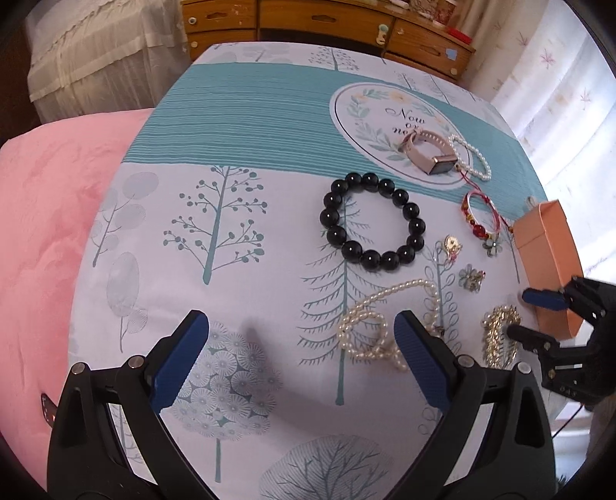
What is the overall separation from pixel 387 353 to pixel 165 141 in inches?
11.32

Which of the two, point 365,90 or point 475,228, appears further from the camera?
point 365,90

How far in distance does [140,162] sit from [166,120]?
70 millimetres

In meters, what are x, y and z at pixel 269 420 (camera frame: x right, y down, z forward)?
(-0.022, 0.120, 0.124)

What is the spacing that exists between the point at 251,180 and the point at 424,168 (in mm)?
175

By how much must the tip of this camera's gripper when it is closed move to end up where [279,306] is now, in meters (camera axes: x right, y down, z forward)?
(-0.015, 0.010, 0.026)

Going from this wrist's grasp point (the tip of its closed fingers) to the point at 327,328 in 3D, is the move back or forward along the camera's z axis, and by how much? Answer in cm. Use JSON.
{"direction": "forward", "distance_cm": 2.2}

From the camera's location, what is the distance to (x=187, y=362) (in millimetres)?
83

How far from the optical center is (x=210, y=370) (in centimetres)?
13.4

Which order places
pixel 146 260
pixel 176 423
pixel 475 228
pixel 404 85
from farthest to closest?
pixel 404 85, pixel 475 228, pixel 146 260, pixel 176 423

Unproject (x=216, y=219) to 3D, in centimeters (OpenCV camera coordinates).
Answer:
(-6.7, -1.8, 17.8)

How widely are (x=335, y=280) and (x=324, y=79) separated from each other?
0.925 feet

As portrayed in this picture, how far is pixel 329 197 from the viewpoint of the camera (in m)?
0.18

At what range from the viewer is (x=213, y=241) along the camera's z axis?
0.17m

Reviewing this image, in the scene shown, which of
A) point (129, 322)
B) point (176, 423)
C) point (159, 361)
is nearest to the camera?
point (159, 361)

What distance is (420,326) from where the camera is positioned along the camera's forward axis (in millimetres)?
91

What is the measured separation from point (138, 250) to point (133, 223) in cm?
2.8

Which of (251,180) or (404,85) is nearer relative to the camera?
(251,180)

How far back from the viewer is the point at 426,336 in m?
0.08

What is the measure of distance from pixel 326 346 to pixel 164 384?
109 millimetres

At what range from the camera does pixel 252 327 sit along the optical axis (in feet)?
0.49

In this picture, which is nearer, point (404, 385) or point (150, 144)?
point (404, 385)

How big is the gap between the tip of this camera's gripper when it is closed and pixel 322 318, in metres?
0.03

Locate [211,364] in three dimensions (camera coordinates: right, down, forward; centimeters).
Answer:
(-6.0, 8.3, 13.6)

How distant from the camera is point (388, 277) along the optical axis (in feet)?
0.56

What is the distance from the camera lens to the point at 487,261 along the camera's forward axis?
0.19m

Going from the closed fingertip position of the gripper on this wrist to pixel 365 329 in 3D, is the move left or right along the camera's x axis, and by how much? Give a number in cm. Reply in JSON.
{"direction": "right", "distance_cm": 4.5}
